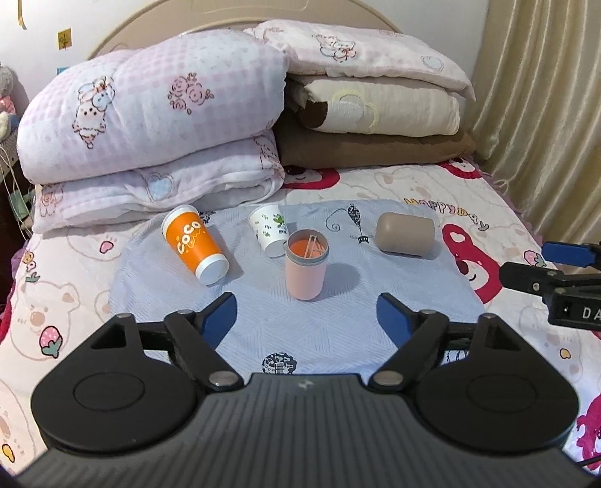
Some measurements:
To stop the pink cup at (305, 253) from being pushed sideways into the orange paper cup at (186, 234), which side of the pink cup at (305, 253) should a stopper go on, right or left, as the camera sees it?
left
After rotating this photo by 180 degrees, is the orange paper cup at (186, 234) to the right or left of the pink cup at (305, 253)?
right
